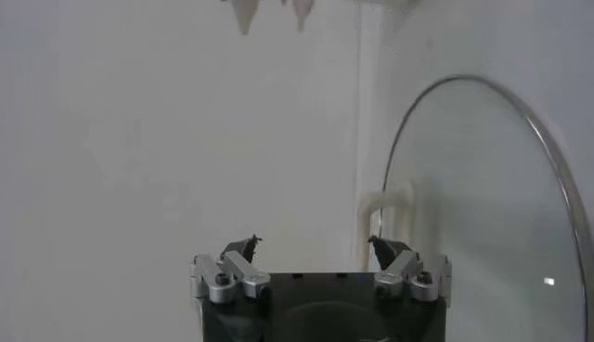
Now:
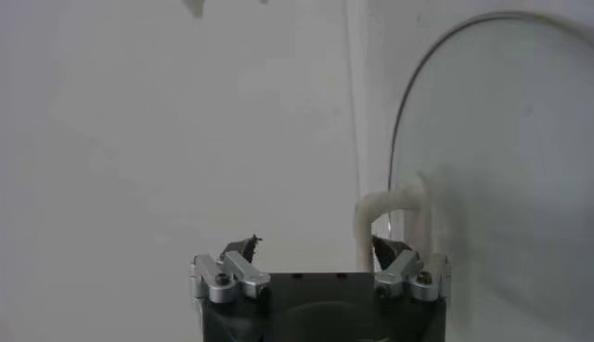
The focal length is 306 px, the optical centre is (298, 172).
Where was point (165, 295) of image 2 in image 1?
[168, 275]
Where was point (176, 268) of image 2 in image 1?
[181, 251]
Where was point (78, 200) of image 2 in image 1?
[97, 180]
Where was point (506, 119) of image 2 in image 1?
[477, 151]
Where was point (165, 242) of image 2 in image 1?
[174, 226]
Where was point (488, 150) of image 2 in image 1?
[464, 171]
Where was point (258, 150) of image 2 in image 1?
[267, 151]
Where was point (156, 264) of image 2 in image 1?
[163, 246]
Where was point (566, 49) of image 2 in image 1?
[517, 110]
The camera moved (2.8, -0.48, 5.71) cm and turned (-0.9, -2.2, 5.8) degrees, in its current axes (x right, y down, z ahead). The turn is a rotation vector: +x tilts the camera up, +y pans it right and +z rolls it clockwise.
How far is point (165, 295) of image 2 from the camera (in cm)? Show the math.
Match in image 1: (168, 275)
Lens distortion: small
Without the rotation = (168, 275) rotated by (0.9, 2.2, -5.8) degrees = (193, 280)
Shift in x = 193 - 165 = 28 px
Pixels from centre = 193 - 298 = -105 px
Depth = (focal length * move right - pixels from centre * move ahead) / shift = (306 * 2.8 - (-105) * 5.71) / 28 = (856.8 - (-599.55)) / 28 = 1456.35 / 28 = 52.0 cm
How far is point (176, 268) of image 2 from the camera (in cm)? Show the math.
Match in image 1: (181, 251)
Lens distortion: small
Without the rotation = (181, 251) rotated by (0.9, 2.2, -5.8) degrees = (203, 256)
Shift in x = 203 - 176 = 27 px
Pixels from centre = 203 - 298 = -95 px
Depth = (focal length * move right - pixels from centre * move ahead) / shift = (306 * 2.8 - (-95) * 5.71) / 27 = (856.8 - (-542.45)) / 27 = 1399.25 / 27 = 51.8 cm
